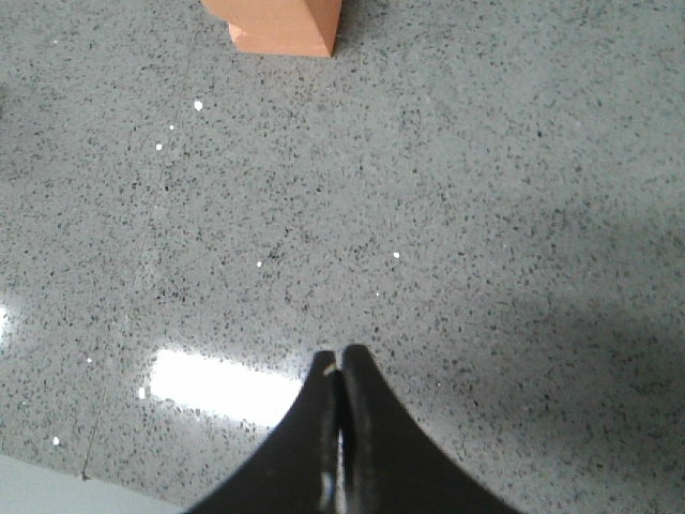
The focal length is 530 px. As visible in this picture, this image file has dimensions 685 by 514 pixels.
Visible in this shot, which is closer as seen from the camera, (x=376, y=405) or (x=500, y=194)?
(x=376, y=405)

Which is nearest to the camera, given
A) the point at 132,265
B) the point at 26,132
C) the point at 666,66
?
the point at 666,66

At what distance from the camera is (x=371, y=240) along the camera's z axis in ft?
0.958

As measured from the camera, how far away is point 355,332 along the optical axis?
0.285m

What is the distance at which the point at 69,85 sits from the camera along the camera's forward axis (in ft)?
1.170

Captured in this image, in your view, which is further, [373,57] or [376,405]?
[373,57]

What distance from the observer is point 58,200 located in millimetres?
342

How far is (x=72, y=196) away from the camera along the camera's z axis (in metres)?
0.340

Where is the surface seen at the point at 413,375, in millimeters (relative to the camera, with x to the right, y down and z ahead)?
(39, 68, 274)

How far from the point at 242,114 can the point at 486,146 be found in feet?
0.481

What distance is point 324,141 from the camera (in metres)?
0.309

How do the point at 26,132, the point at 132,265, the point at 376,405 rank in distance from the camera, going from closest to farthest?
the point at 376,405
the point at 132,265
the point at 26,132

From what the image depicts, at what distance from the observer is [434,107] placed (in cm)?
29.8

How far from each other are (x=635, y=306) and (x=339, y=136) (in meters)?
0.178

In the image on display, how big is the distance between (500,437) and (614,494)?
0.054 metres

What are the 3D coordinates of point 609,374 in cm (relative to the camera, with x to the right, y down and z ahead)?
(12.9, 6.2, 25.4)

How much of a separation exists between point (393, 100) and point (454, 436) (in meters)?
0.185

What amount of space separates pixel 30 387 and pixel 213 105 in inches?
8.06

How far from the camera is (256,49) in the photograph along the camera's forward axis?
0.324 m

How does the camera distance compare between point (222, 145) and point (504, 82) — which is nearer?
point (504, 82)

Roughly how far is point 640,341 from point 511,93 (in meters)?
0.142

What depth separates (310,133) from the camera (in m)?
0.312

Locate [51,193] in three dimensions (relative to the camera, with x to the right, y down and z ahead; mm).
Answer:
(-186, -33, 344)
